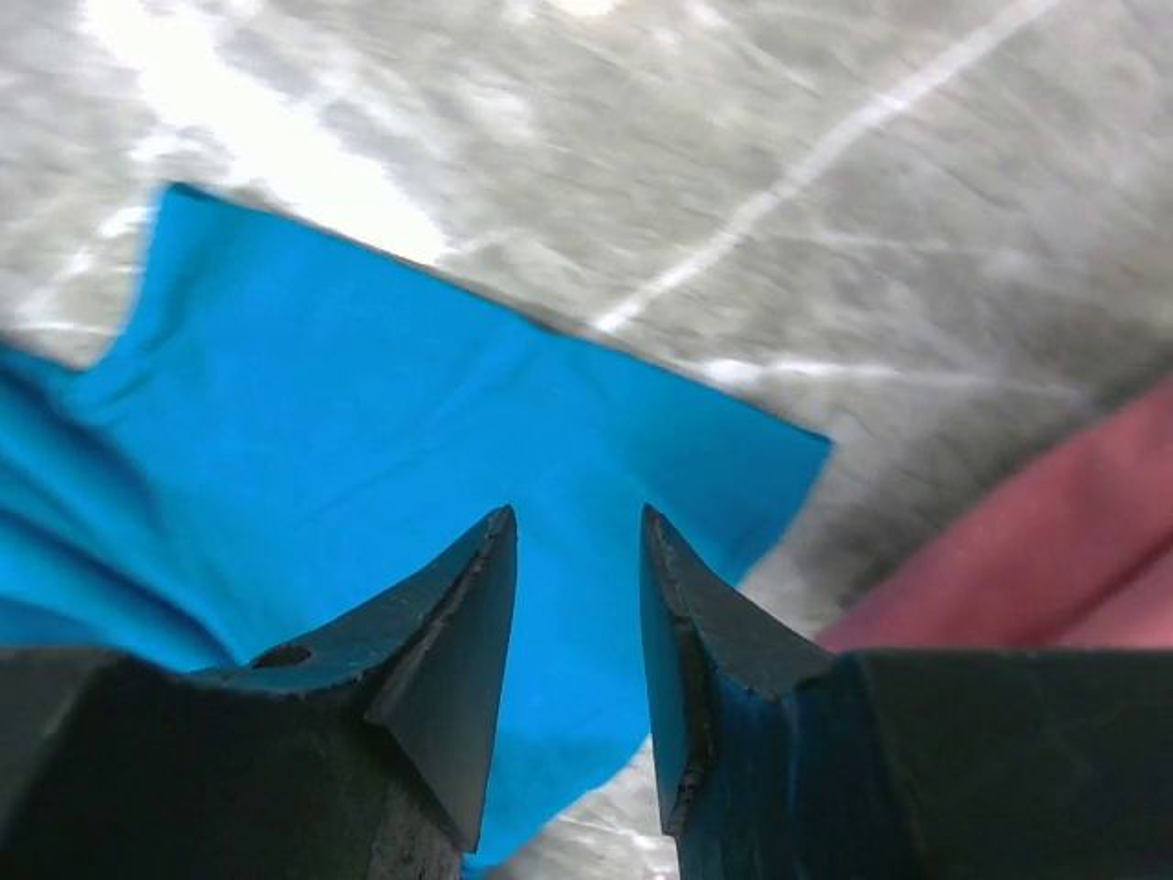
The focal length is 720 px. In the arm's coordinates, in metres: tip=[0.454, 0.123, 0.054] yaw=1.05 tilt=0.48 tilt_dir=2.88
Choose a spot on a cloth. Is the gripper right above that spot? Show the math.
Cloth: pixel (306, 411)
Spot straight below the gripper: (601, 448)
Gap right in the picture: about -0.079 m
Gap up in the picture: about 0.007 m
Picture right, in the arm's axes = (cos(yaw), sin(yaw)) = (cos(1.05), sin(1.05)) = (0.498, 0.867)
Picture up, in the arm's axes = (-sin(yaw), cos(yaw)) = (-0.867, 0.498)
Move = gap right * picture right + gap up * picture up = -0.079 * (0.498, 0.867) + 0.007 * (-0.867, 0.498) = (-0.045, -0.065) m
Goal = tip + move = (0.454, 0.123) + (-0.045, -0.065) = (0.409, 0.058) m
Distance to move = sqrt((-0.045)^2 + (-0.065)^2) = 0.079 m
Lined up (within 0.02 m)? 0.079 >= 0.02, so no
